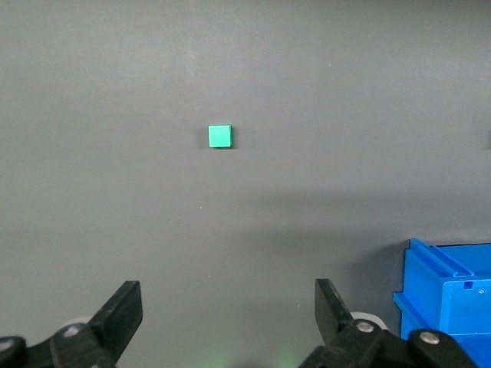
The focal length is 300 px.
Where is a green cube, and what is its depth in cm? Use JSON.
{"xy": [219, 133], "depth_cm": 50.1}
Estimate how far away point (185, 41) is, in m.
0.49
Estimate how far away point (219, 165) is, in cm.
54.2
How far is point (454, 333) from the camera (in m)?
0.60
